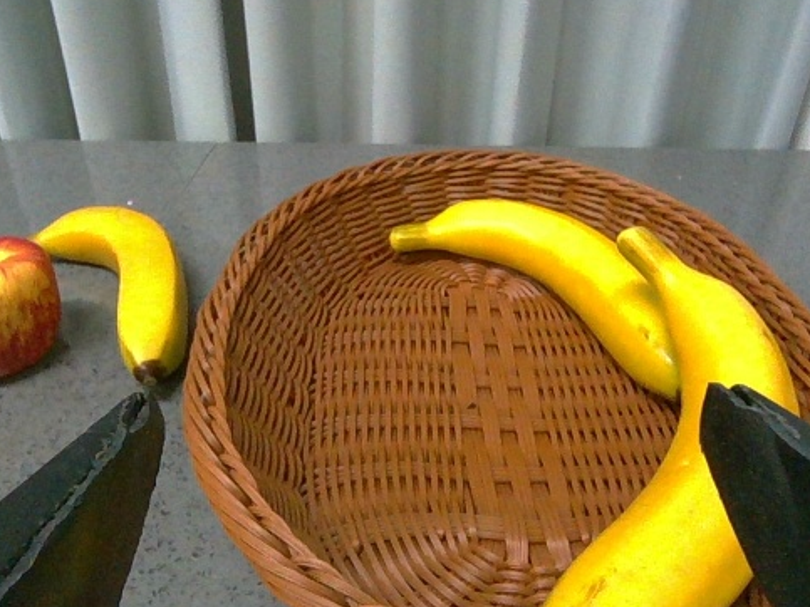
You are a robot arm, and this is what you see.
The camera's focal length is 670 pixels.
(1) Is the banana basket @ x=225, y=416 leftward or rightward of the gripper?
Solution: left
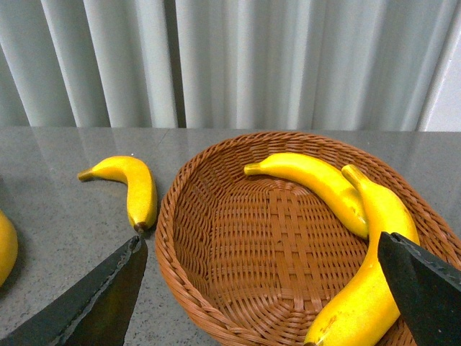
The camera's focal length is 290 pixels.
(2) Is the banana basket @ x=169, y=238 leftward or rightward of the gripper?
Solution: left
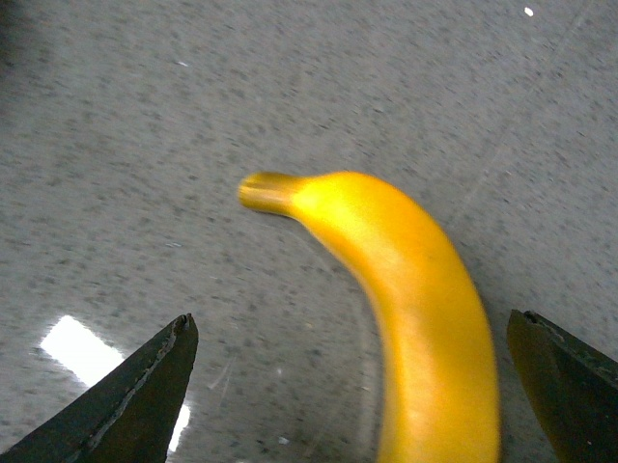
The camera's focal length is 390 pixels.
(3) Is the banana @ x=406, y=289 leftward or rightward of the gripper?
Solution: right
